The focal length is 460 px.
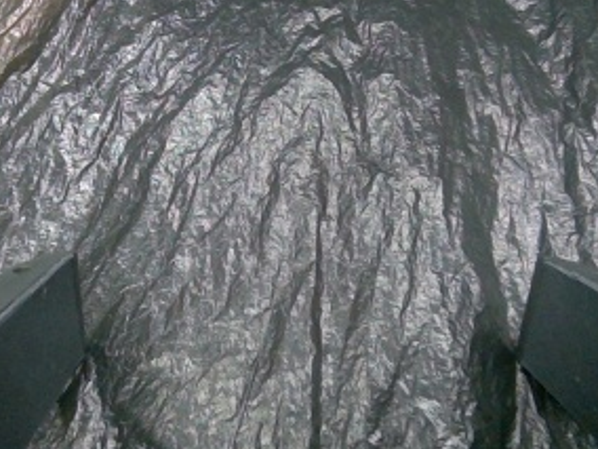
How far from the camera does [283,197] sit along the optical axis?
0.404ft

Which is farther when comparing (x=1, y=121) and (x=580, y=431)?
(x=1, y=121)

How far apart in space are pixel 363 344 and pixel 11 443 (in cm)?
7.1

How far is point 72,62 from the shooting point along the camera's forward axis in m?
0.14

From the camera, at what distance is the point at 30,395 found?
0.06 m

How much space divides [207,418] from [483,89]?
123 millimetres

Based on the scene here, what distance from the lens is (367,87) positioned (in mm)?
144

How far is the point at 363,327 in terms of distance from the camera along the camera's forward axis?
0.11 m

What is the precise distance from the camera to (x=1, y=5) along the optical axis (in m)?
0.15

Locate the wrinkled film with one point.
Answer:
[304,245]

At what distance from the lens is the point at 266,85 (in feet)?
0.46

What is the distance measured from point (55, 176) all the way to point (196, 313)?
0.06 m

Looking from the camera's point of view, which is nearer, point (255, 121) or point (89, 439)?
point (89, 439)

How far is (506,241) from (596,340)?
0.163 ft

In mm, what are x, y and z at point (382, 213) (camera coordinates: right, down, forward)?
(21, -3, 123)

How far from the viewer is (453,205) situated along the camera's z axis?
0.411 feet

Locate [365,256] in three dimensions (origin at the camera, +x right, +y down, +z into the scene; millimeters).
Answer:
(16, 8, 117)
